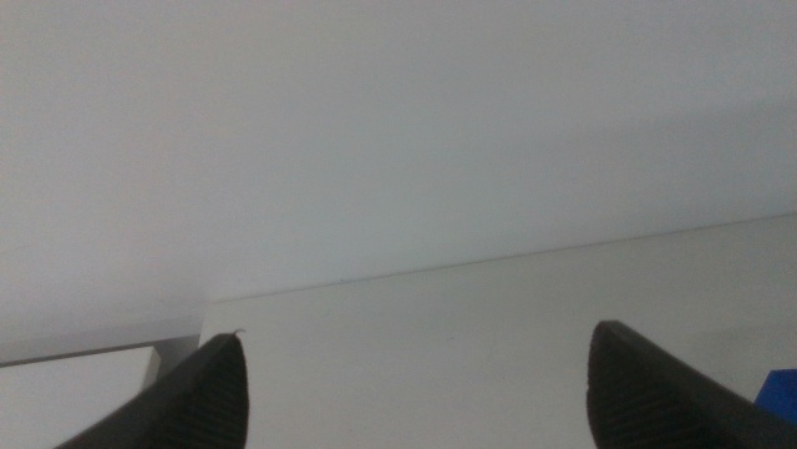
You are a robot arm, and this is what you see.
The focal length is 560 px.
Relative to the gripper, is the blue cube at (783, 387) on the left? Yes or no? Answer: no
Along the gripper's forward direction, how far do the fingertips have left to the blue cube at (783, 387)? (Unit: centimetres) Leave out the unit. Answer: 21.7
